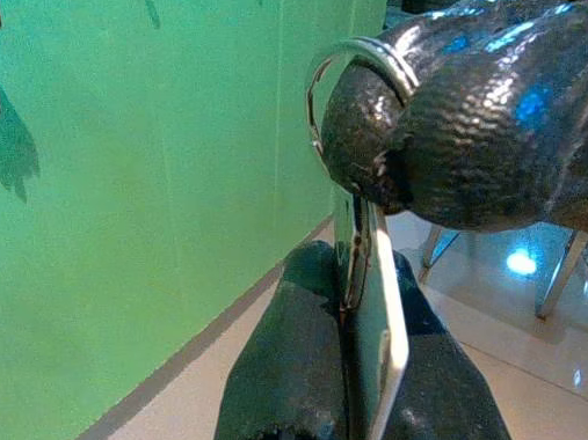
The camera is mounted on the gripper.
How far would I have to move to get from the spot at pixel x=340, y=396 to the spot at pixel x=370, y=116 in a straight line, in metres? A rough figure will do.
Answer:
Roughly 0.04 m.
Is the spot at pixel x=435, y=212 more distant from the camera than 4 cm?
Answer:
Yes.
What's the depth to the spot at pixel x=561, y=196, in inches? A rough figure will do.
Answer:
Roughly 2 in.
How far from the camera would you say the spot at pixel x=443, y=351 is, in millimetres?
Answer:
Roughly 66 mm.
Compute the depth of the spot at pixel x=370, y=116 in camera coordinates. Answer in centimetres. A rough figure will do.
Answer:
Roughly 6 cm.
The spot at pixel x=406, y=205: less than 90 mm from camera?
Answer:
Yes.
